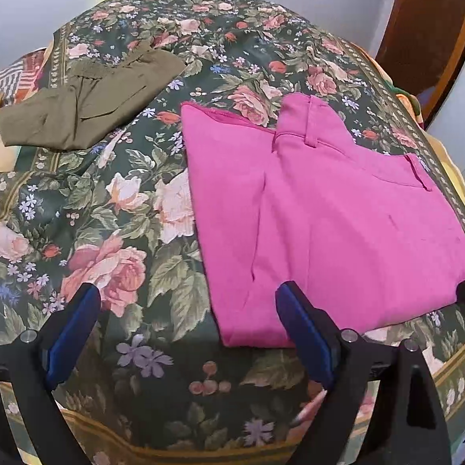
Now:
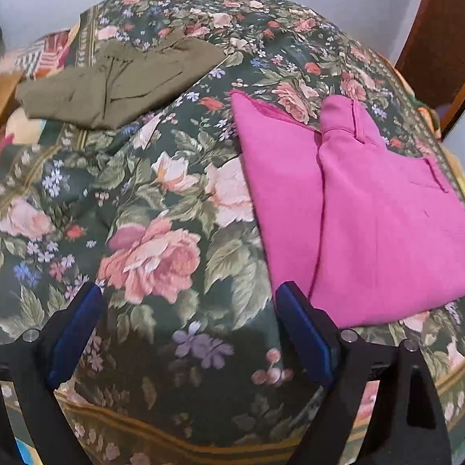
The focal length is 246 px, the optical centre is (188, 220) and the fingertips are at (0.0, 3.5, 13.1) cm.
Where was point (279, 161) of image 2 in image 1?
[223, 172]
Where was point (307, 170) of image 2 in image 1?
[252, 179]
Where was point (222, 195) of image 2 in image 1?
[167, 211]
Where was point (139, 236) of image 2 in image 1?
[94, 256]
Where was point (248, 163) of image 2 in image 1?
[192, 177]
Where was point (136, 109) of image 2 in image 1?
[104, 127]
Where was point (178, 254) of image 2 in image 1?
[127, 270]
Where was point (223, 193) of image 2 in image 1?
[169, 210]
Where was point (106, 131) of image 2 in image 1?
[77, 151]
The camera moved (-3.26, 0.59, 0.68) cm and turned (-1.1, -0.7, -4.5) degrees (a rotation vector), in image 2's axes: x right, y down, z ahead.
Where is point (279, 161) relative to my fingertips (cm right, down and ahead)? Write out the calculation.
Same point in image 1: (223, 172)
Lens distortion: too large to triangulate
Estimated depth ≈ 14.2 cm
Right of the camera ≈ 5.7 cm
Down from the camera ≈ -3.6 cm
From the fingertips = (right, down, depth) − fingertips = (5.7, -3.6, 14.2) − (0.0, 3.5, 13.1) = (5.7, -7.1, 1.1) cm
Is that point where the fingertips would close? no
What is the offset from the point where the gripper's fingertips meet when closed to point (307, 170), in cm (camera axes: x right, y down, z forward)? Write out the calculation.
Same point in image 1: (252, 179)
Lens distortion: too large to triangulate
Estimated depth ≈ 13.7 cm
Right of the camera ≈ 7.3 cm
Down from the camera ≈ -3.1 cm
From the fingertips = (right, down, depth) − fingertips = (7.3, -3.1, 13.7) − (0.0, 3.5, 13.1) = (7.3, -6.6, 0.6) cm
Is that point where the fingertips would close? no
